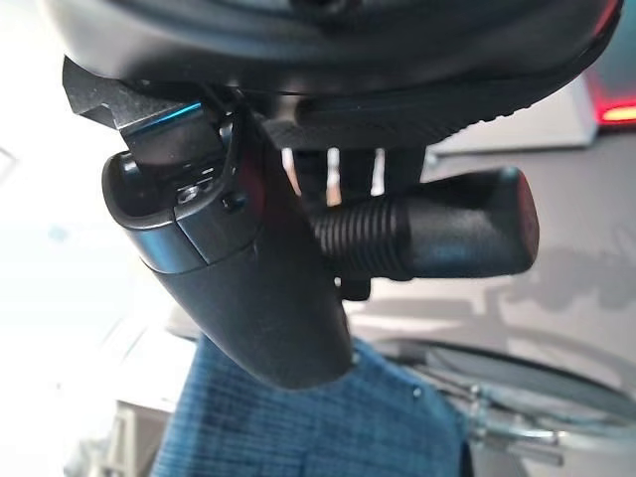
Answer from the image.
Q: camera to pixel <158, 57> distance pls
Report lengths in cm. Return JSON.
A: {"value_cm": 4.4}
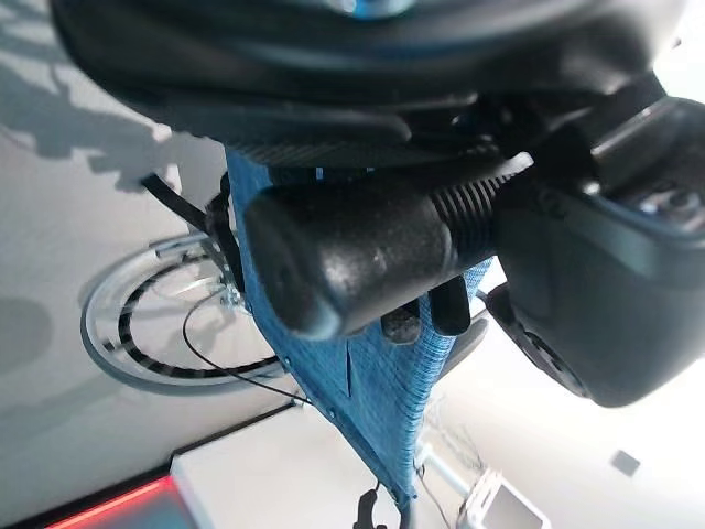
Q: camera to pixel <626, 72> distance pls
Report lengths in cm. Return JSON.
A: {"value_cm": 5.5}
